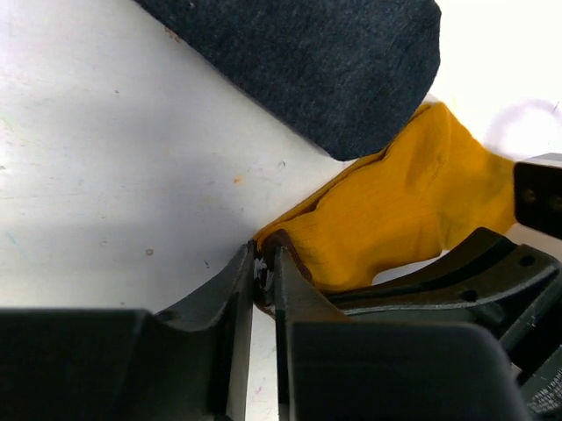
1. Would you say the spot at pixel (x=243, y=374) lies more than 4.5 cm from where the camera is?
Yes.
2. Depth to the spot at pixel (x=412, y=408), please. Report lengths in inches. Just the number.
1.1
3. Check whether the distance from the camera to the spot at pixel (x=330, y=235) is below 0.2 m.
Yes.
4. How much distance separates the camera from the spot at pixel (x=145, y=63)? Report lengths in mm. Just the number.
104
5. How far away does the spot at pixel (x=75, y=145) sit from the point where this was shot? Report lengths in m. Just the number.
0.103
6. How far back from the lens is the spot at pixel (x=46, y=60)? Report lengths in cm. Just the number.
9.1
